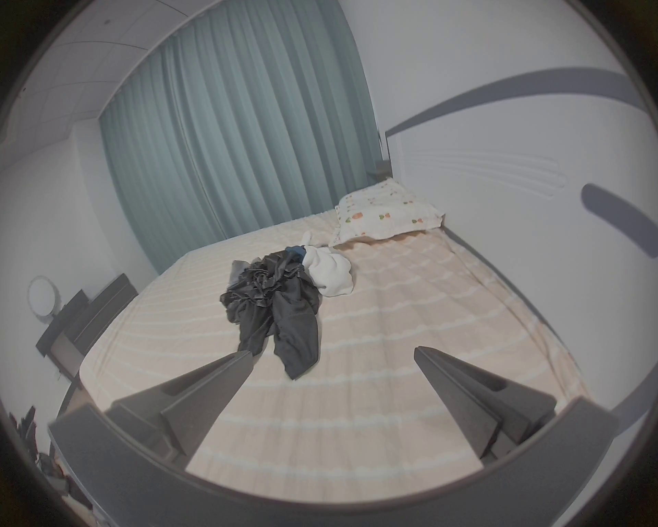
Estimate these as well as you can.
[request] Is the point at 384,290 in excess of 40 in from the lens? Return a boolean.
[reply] False
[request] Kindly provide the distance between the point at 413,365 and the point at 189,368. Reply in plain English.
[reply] In the real scene, the point at 413,365 and the point at 189,368 are separated by 548 mm, point to point.
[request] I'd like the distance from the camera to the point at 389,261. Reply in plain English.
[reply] The z-distance from the camera to the point at 389,261 is 547 mm.
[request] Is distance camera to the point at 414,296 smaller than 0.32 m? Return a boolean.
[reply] False
